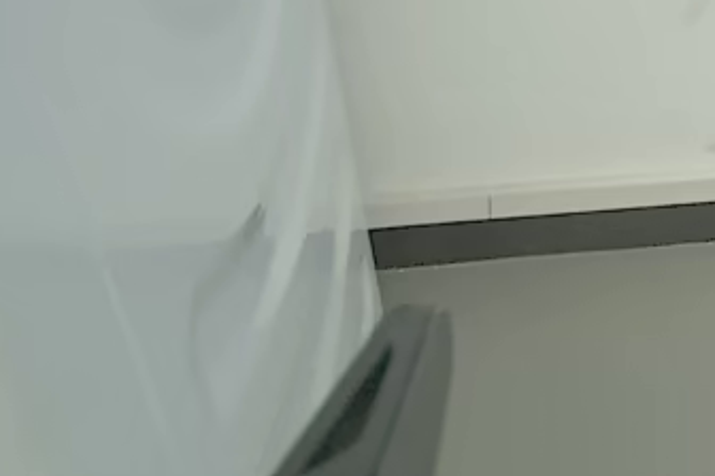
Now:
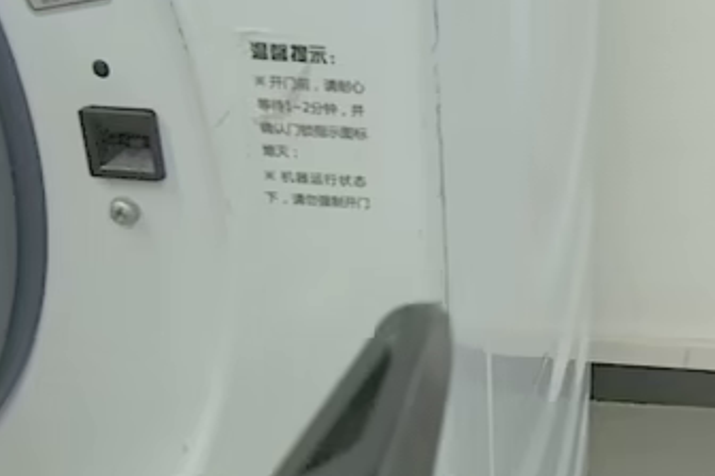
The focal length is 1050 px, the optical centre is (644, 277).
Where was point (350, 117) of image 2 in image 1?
out of view
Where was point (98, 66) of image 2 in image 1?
out of view
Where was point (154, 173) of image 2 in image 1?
out of view
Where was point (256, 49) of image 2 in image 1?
out of view
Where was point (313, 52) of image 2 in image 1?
out of view
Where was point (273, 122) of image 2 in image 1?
out of view
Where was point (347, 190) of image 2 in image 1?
out of view
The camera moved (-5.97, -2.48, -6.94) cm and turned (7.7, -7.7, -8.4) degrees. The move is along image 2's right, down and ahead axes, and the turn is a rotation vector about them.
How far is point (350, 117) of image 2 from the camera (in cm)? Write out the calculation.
Same point in image 1: out of view, so can't triangulate
Estimated depth: about 28.7 cm
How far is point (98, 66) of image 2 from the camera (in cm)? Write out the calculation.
Same point in image 1: out of view, so can't triangulate
Estimated depth: about 30.6 cm
